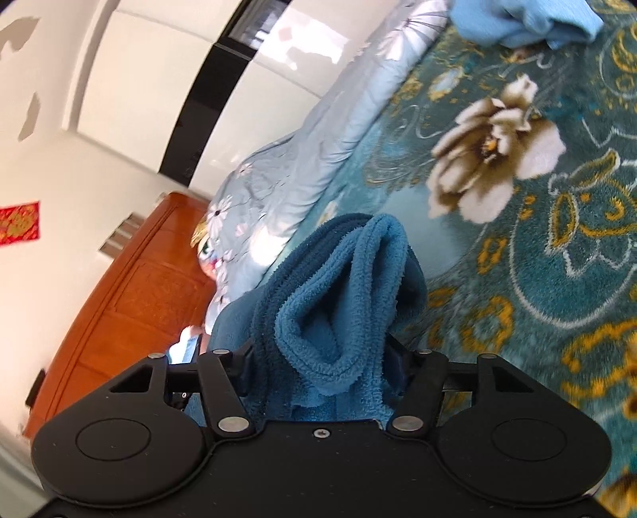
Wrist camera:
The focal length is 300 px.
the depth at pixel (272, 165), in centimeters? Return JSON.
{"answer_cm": 145.0}
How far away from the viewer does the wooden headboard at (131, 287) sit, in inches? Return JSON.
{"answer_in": 44.9}
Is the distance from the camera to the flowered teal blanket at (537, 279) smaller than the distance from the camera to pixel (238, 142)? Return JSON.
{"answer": true}
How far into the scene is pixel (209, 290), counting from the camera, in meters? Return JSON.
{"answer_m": 1.371}
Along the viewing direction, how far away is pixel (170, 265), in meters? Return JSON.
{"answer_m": 1.326}
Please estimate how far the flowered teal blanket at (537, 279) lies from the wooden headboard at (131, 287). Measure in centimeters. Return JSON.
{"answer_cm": 141.7}
